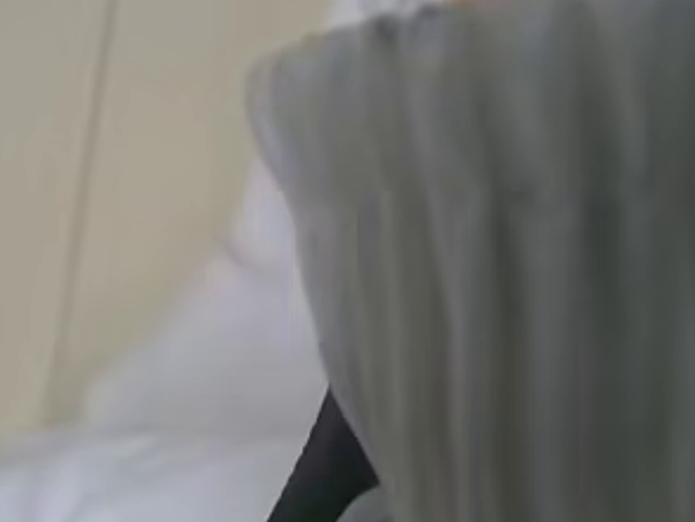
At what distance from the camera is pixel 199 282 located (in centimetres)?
25.3

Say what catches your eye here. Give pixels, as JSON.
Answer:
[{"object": "ribbed waistband", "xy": [547, 329]}]

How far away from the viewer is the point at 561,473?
3.17 inches

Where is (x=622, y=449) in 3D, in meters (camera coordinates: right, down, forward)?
(0.025, 0.017, 0.083)

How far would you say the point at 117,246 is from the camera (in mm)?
278

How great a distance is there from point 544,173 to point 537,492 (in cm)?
3.2

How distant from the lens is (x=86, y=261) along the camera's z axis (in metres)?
0.283

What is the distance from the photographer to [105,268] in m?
0.278

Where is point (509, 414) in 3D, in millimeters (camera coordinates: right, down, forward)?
(14, 14, 83)

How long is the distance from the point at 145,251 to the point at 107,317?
2.2 cm

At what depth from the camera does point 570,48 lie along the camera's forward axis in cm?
9.5

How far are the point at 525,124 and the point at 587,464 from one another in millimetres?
34

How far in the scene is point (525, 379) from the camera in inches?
3.34

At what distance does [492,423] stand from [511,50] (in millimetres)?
37

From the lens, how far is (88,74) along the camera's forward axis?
306 mm
